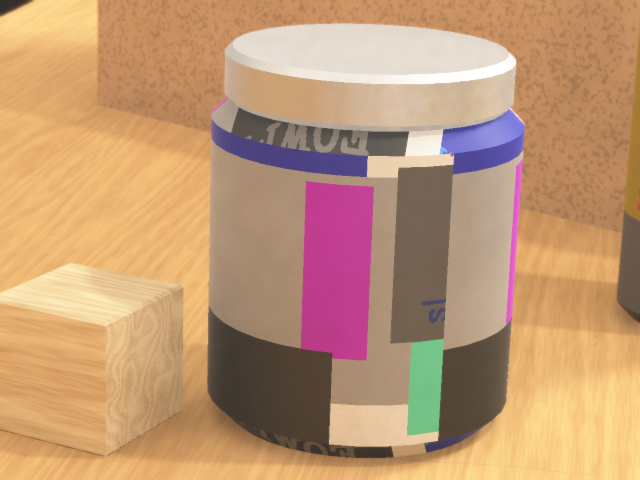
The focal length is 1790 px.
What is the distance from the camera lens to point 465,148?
46.3cm

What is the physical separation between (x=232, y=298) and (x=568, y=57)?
268 mm

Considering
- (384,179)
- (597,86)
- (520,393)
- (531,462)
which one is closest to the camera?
(384,179)

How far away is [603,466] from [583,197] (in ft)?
0.80

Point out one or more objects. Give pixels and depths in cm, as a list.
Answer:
- block (90, 357): 47.3 cm

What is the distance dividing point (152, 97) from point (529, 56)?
8.86 inches

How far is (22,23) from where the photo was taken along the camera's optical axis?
3.667 ft

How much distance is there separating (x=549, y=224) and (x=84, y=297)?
277 millimetres

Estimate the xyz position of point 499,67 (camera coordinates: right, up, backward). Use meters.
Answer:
(0.048, 0.046, -0.473)

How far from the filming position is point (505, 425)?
511 mm

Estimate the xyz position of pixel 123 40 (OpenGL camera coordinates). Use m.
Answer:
(-0.096, 0.098, -0.877)

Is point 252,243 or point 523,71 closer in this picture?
point 252,243

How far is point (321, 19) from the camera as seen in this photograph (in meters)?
0.79

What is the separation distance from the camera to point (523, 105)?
2.382 feet

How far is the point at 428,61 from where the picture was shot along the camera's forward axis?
0.47 m

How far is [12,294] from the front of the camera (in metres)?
0.49

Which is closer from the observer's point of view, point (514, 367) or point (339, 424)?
point (339, 424)

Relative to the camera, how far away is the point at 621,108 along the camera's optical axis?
0.70 metres
